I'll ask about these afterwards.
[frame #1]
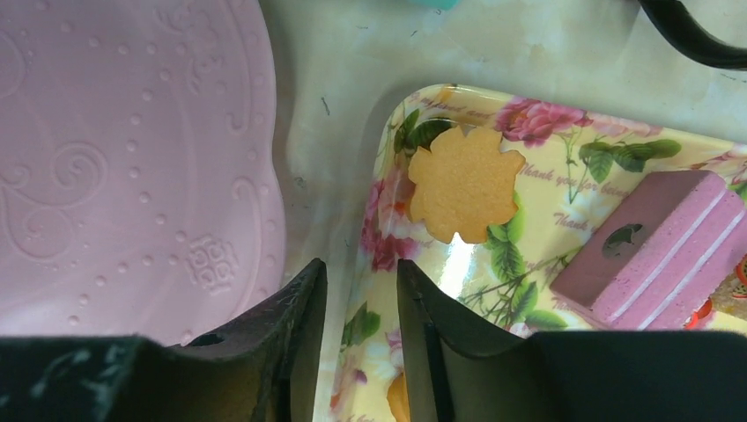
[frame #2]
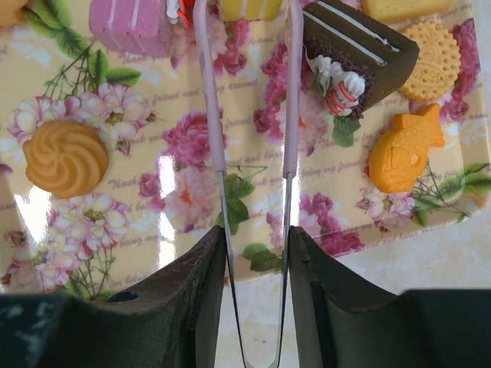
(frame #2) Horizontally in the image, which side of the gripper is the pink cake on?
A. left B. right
A
